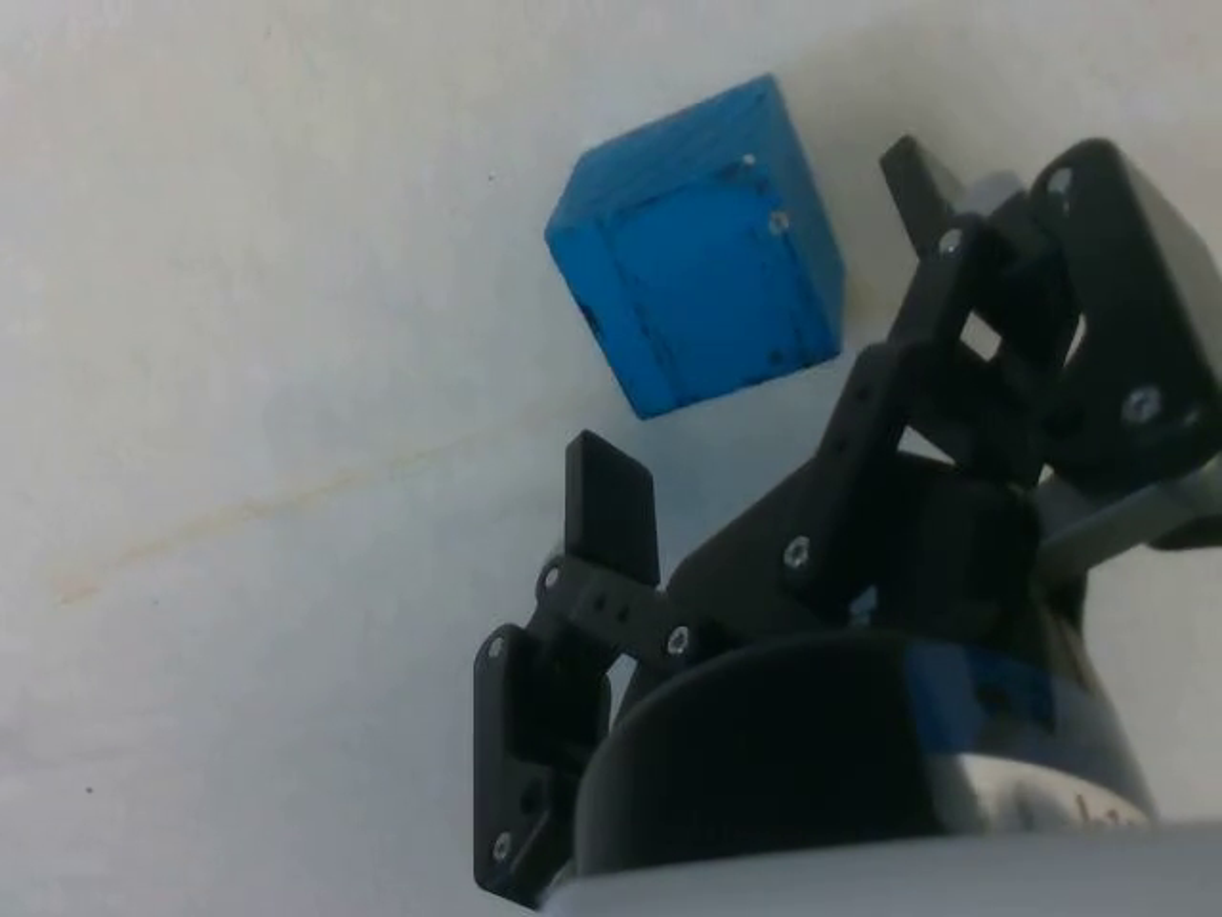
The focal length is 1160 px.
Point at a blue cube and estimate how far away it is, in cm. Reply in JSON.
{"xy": [697, 274], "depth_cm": 23.9}
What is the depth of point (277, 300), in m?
0.320
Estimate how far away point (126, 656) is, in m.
0.420
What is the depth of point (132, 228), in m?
0.313
